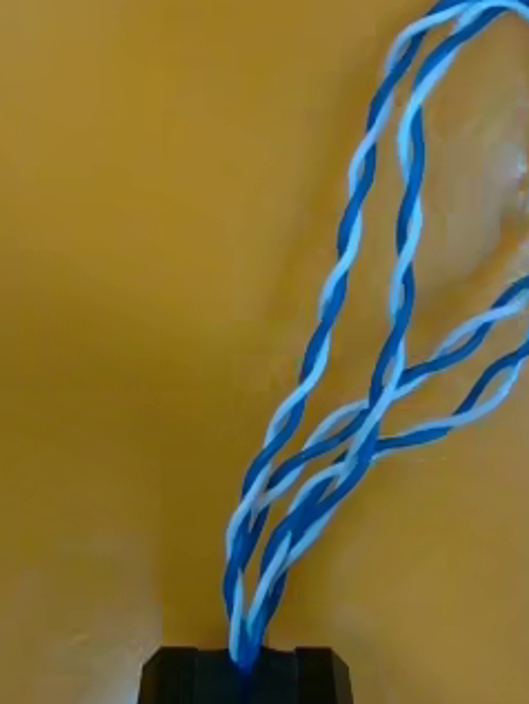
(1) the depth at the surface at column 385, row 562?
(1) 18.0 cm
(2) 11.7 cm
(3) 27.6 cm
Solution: 2
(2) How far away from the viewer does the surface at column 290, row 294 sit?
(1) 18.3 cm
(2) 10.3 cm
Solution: 2
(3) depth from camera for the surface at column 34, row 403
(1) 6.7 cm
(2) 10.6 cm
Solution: 2
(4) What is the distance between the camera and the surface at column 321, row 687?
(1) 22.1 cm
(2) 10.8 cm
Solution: 2
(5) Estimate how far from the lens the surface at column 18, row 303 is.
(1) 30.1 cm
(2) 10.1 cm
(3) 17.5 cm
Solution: 2
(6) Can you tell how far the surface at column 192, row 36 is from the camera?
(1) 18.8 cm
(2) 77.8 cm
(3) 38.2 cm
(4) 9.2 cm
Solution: 4
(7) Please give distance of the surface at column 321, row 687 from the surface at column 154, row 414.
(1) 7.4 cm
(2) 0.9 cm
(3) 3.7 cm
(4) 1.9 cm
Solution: 3
